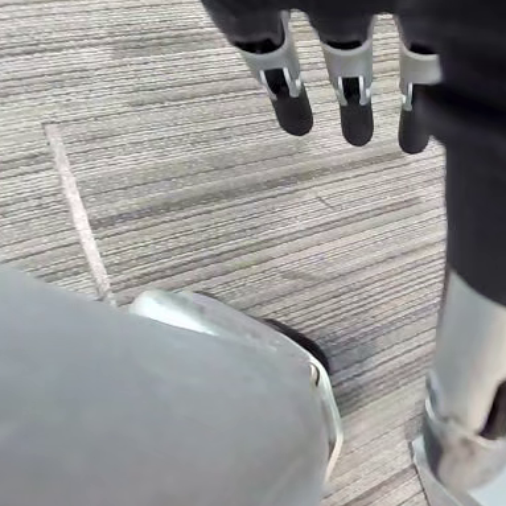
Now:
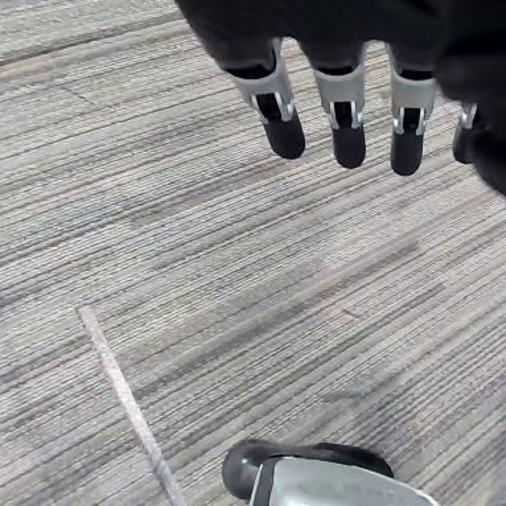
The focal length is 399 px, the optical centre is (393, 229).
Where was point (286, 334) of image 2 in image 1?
[255, 205]
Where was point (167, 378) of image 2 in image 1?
[126, 216]
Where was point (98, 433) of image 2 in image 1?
[47, 251]
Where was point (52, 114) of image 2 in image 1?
out of view
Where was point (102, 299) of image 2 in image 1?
[71, 121]
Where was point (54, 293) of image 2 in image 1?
[22, 103]
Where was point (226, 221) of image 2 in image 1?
[213, 76]
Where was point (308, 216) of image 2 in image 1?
hidden
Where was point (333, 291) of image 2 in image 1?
[311, 176]
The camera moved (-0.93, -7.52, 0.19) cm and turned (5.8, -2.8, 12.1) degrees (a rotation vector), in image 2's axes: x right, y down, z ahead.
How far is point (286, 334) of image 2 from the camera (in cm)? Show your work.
Match in image 1: (255, 205)
Lens distortion: small
Corrected for the turn = (255, 205) rotated by (-5.8, 2.8, -12.1) degrees = (278, 272)
Disparity in y = 272 − 334 = -62 px
Pixels from centre = 272 − 229 = 43 px
Depth = (focal length × move down − pixels from centre × move ahead) / disparity = (399 × (-7.52) − 43 × 0.19) / (-62) = (-3000.48 − 8.17) / (-62) = -3008.65 / (-62) = 48.5 cm
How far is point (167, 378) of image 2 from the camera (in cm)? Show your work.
Match in image 1: (126, 216)
Lens distortion: small
Corrected for the turn = (126, 216) rotated by (-5.8, 2.8, -12.1) degrees = (158, 309)
Disparity in y = 309 − 378 = -69 px
Pixels from centre = 309 − 229 = 80 px
Depth = (focal length × move down − pixels from centre × move ahead) / disparity = (399 × (-7.52) − 80 × 0.19) / (-69) = (-3000.48 − 15.2) / (-69) = -3015.68 / (-69) = 43.7 cm
